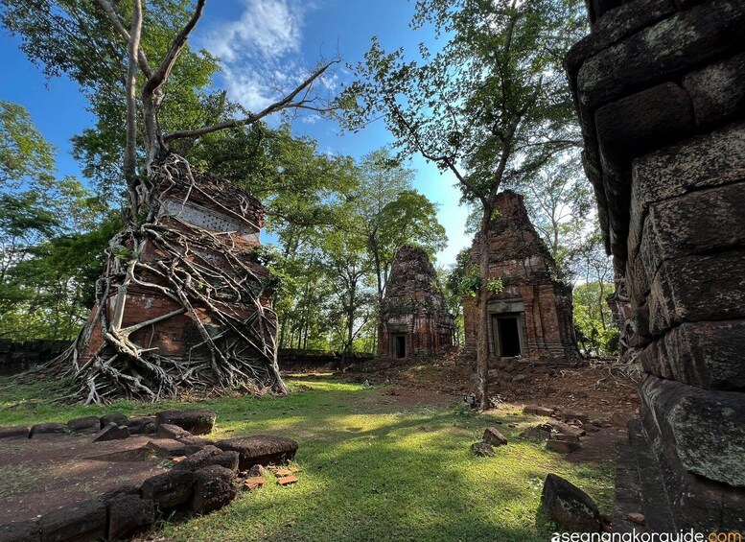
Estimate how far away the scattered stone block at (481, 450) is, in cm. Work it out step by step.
Opposite edges: (470, 449), (493, 449)
Actual span ≈ 25.4 cm
Apparent span = 493 − 470 = 23 px
Focal length ≈ 310 px
Distance from the camera = focal length × actual span ÷ apparent span = 310 × 25.4 ÷ 23 = 342.3 cm
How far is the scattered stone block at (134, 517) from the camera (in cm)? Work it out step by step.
Opposite edges: (108, 517), (155, 517)
Actual span ≈ 27.1 cm
Apparent span = 155 − 108 = 47 px
Distance from the camera = focal length × actual span ÷ apparent span = 310 × 27.1 ÷ 47 = 178.7 cm
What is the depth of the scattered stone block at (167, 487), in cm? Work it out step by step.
Opposite edges: (142, 496), (195, 479)
Actual span ≈ 36.8 cm
Apparent span = √((195 − 142)² + (496 − 479)²) = 56 px
Distance from the camera = focal length × actual span ÷ apparent span = 310 × 36.8 ÷ 56 = 203.7 cm
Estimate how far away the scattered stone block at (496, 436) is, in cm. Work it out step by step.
Opposite edges: (484, 430), (507, 444)
Actual span ≈ 33.1 cm
Apparent span = √((507 − 484)² + (444 − 430)²) = 27 px
Distance from the camera = focal length × actual span ÷ apparent span = 310 × 33.1 ÷ 27 = 380.0 cm
